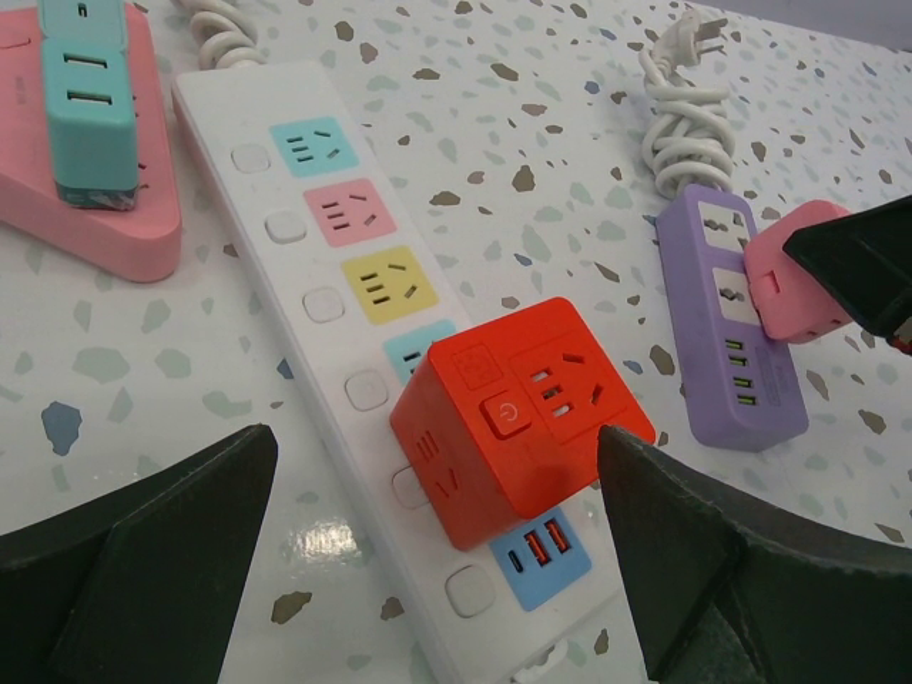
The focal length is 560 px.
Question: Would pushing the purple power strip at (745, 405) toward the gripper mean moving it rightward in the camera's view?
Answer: no

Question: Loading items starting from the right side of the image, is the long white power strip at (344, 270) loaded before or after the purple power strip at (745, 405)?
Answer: after

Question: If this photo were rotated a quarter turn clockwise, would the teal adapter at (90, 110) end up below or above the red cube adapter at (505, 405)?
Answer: above

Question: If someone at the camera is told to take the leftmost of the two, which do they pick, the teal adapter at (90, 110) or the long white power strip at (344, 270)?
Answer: the teal adapter

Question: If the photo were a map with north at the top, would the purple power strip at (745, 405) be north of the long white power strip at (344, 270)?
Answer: no

